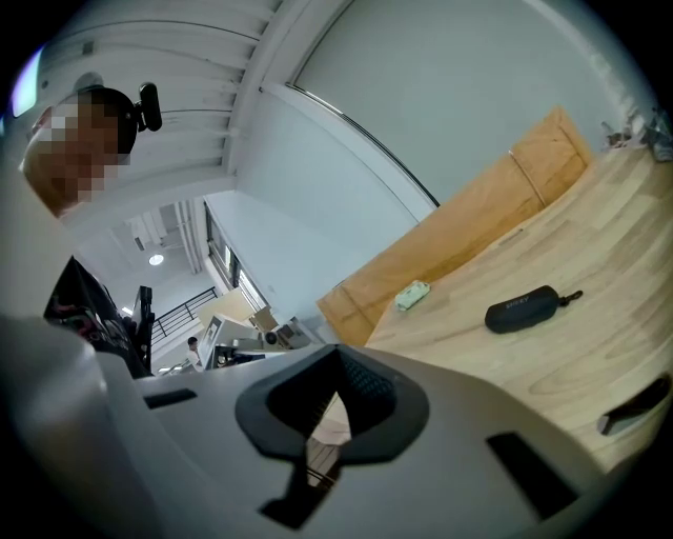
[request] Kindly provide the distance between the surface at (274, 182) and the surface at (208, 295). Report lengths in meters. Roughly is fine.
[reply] Approximately 5.70 m.
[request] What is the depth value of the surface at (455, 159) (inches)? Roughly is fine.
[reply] Approximately 24 in.
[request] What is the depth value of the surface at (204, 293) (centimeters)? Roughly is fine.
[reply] Approximately 470 cm.
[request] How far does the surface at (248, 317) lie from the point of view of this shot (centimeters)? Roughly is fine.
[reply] Approximately 272 cm.
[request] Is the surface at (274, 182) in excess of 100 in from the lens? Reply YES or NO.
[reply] NO.
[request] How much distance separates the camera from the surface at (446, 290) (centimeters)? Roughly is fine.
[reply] Approximately 55 cm.
